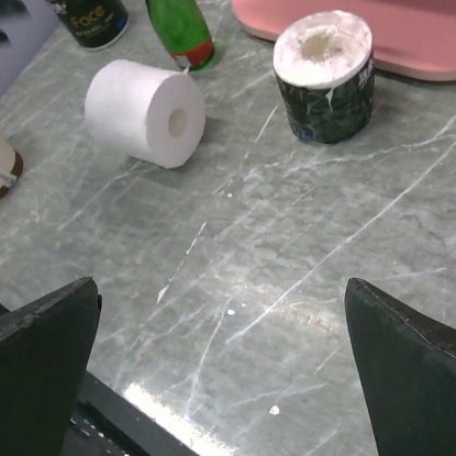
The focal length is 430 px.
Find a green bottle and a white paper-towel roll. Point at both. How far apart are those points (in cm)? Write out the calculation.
Green bottle: pixel (177, 18), depth ≈ 55.0 cm
White paper-towel roll: pixel (145, 111), depth ≈ 46.9 cm
Offset in the image plane ≈ 14.6 cm
Depth offset = 55.0 - 46.9 = 8.1 cm
Straight-line distance = √(offset in the image plane² + depth offset²) = √(14.6² + 8.1²) = 16.7 cm
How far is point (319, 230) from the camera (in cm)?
46.2
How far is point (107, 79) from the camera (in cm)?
50.4
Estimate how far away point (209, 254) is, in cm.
49.3
